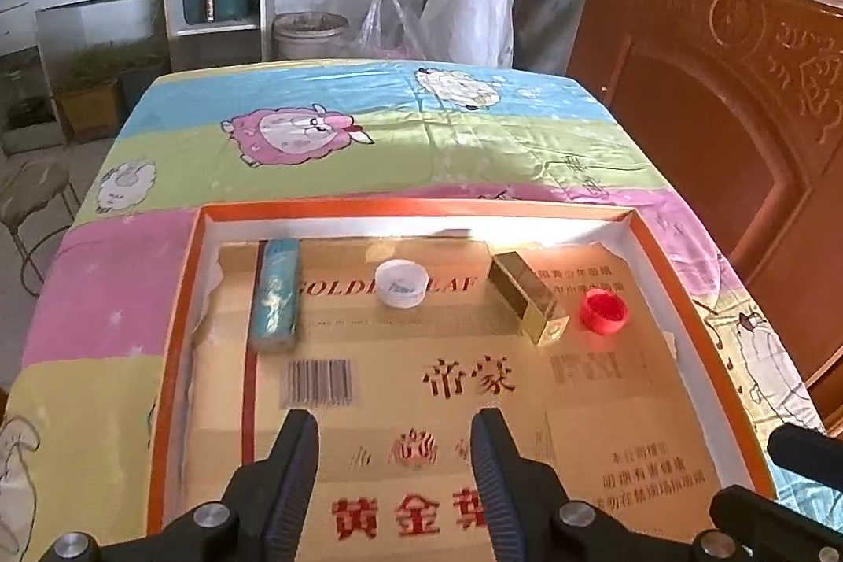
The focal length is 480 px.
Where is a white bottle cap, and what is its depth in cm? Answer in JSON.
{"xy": [400, 278], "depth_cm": 27.7}
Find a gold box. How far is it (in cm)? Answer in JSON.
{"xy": [531, 299], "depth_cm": 26.5}
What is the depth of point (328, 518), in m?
0.20
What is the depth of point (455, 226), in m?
0.32
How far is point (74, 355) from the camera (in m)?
0.23
